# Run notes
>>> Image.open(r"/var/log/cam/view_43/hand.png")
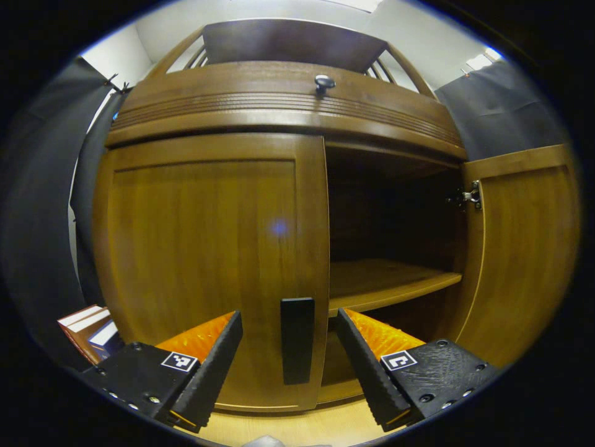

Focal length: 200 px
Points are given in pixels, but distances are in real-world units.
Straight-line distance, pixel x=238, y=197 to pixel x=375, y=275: 26.7 cm.
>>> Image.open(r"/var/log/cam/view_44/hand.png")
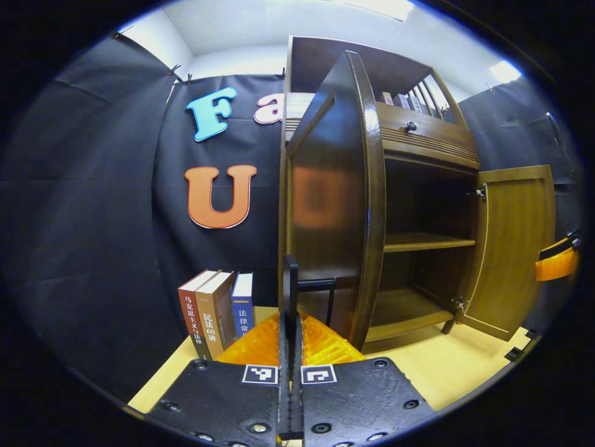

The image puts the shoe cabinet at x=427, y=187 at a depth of 63.1 cm.
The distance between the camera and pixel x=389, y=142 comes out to 33.9 cm.
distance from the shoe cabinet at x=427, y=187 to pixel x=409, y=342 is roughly 61.9 cm
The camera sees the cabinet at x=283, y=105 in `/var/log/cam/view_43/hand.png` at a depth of 17.2 cm.
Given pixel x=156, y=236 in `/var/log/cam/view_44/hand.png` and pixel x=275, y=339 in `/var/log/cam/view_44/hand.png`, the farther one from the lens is pixel x=156, y=236 in `/var/log/cam/view_44/hand.png`.
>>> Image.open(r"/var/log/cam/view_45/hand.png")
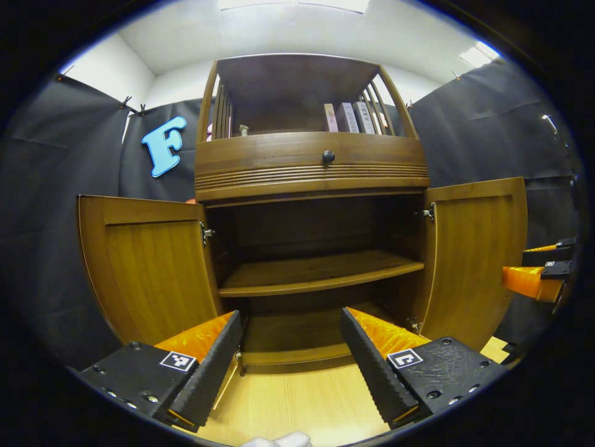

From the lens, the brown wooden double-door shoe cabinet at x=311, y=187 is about 37.1 cm away.
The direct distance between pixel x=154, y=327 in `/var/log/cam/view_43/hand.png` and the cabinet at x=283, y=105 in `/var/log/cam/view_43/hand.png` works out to 30.5 cm.
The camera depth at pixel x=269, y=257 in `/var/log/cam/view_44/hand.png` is 79.7 cm.
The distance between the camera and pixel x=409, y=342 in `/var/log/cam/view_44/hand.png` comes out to 41.9 cm.
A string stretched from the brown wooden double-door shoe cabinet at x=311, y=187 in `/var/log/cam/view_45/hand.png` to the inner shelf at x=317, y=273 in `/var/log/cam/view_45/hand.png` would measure 24.6 cm.
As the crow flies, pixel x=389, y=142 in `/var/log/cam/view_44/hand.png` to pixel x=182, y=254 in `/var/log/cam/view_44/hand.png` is 85.8 cm.
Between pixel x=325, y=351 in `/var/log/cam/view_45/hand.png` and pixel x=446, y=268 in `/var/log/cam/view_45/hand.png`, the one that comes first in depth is pixel x=446, y=268 in `/var/log/cam/view_45/hand.png`.
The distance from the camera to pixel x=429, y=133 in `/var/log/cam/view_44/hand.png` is 34.4 cm.
